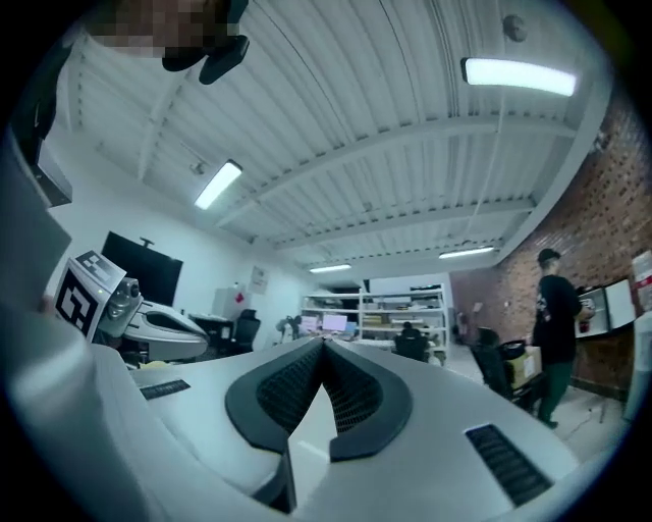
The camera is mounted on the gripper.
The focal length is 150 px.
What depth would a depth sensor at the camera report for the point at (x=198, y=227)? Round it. Roughly 3.8 m from the viewpoint.
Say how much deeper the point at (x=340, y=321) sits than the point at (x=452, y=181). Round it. The gap is 3.7 m.
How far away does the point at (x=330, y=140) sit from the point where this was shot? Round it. Its depth is about 1.9 m.
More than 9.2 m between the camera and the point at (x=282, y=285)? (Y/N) N
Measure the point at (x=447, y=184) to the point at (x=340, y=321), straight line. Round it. Just about 5.4 m.
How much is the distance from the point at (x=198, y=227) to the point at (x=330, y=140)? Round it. Looks like 4.3 m.
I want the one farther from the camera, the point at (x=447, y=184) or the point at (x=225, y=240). The point at (x=225, y=240) is the more distant one.
